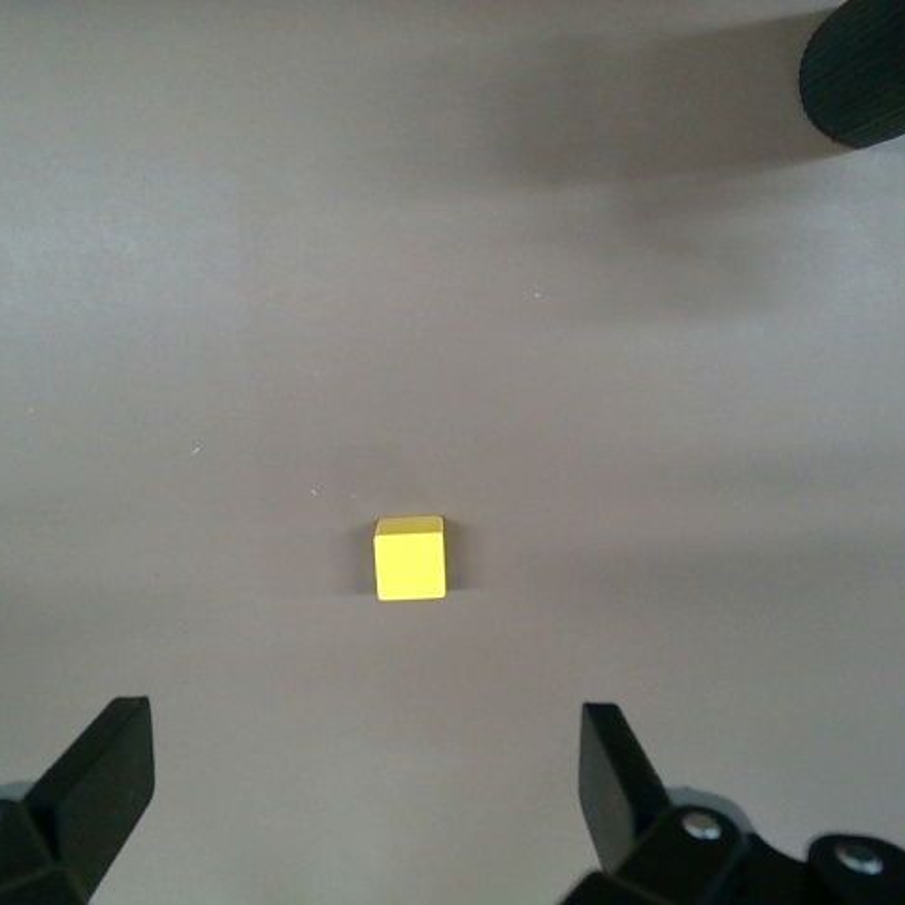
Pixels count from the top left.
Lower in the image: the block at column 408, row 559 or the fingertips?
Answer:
the fingertips
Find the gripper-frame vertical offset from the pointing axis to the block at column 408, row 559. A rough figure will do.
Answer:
down by 5 cm
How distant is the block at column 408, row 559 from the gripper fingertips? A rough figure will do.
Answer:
35 cm
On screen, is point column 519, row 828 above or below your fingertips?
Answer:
below
